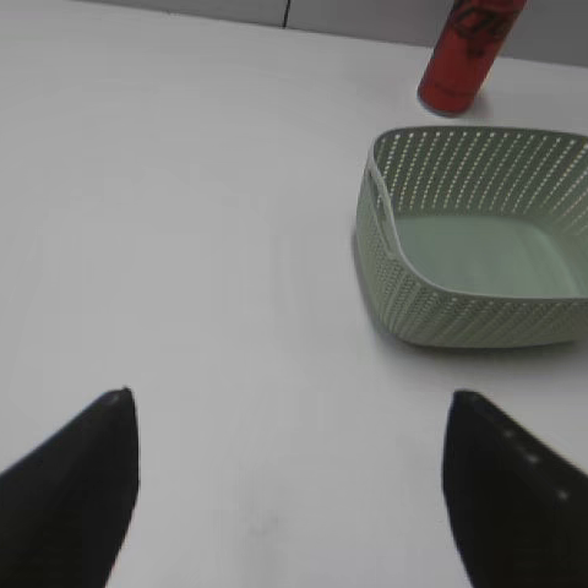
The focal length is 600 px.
| the pale green perforated plastic basket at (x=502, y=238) depth from viewpoint | 51.2 cm |
| lateral gap from the jaws to the pale green perforated plastic basket | Right 18.3 cm |
